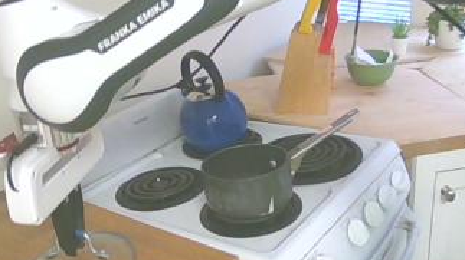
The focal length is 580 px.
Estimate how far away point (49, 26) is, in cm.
66.6
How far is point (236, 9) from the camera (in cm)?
57.0
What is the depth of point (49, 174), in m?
0.71
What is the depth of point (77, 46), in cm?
57.0
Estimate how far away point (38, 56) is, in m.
0.58
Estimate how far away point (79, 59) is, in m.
0.57
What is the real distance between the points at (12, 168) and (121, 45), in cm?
21.3
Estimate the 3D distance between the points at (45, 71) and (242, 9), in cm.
20.5
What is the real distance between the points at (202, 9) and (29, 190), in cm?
30.3
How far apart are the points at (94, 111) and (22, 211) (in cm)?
18.1
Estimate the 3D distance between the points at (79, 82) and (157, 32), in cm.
9.3
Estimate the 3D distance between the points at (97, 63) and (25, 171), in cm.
18.5
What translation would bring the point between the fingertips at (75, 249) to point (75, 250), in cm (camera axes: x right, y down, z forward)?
0.4, 0.0, -1.2
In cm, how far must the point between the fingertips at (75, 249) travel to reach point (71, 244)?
2.0
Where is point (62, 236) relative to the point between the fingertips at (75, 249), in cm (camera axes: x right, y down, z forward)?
-1.1, -2.2, -2.4
